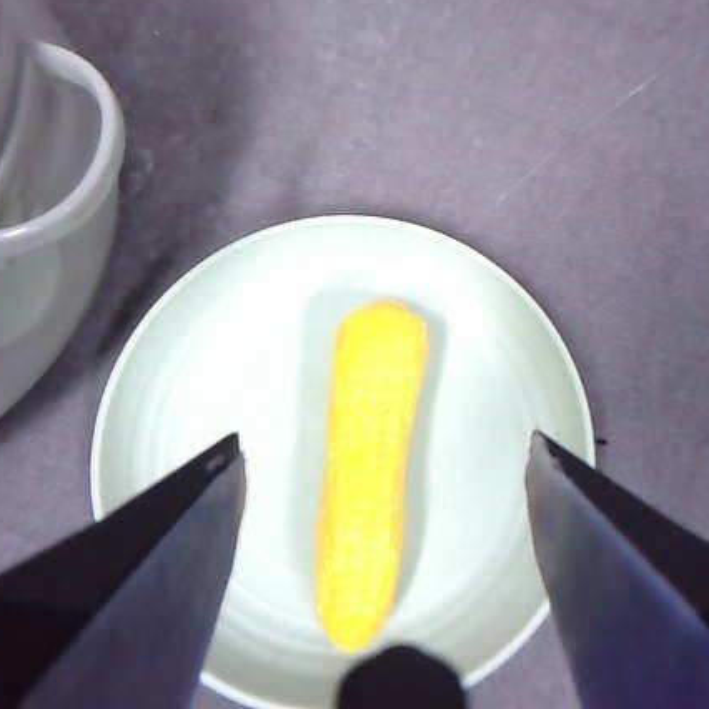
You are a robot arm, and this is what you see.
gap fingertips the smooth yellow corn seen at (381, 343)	17 cm
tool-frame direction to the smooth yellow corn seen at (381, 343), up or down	down
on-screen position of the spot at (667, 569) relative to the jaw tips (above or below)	below
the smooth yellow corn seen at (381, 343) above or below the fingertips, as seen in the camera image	above
